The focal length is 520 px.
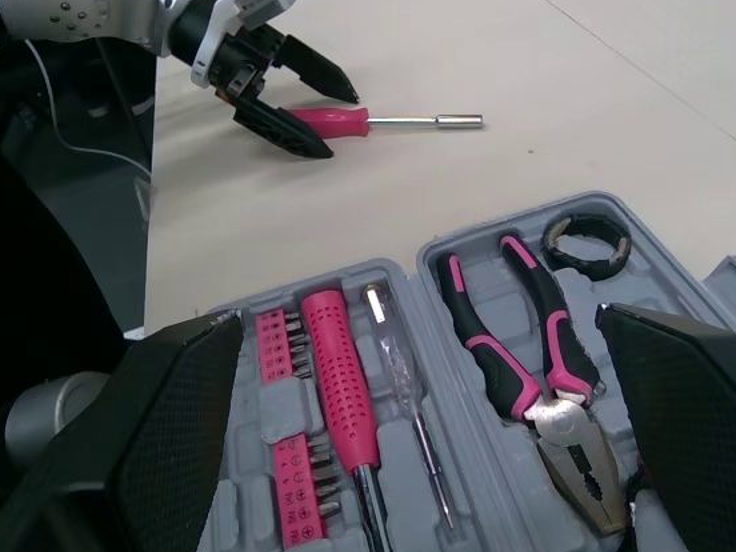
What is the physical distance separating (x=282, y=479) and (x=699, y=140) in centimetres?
32.9

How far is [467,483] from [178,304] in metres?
0.209

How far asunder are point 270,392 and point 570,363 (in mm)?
139

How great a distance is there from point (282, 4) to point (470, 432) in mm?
305

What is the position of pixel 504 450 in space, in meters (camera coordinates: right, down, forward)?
(0.056, 0.072, 0.214)

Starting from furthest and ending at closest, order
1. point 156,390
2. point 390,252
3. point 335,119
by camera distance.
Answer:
point 335,119
point 390,252
point 156,390

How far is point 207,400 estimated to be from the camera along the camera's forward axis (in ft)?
0.265

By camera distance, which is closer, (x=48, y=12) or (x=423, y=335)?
(x=423, y=335)

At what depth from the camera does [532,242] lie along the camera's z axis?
287 millimetres

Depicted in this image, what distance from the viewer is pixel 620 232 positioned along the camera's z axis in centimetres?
27.5

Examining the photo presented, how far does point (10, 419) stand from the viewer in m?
0.354

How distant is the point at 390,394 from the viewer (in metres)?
0.247

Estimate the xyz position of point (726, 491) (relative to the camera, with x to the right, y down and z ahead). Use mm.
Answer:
(46, 28, 66)

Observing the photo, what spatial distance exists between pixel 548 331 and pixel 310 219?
177 millimetres

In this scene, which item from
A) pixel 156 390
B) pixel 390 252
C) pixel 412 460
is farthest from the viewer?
pixel 390 252

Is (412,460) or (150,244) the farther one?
(150,244)

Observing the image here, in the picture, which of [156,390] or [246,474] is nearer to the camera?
[156,390]

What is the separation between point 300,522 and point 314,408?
5.1 cm

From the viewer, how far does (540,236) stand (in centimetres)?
28.9

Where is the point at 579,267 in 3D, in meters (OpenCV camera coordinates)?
(0.108, -0.004, 0.266)

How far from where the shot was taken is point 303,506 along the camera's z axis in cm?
21.5

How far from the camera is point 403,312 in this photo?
26.7cm

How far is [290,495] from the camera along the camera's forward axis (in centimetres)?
22.0
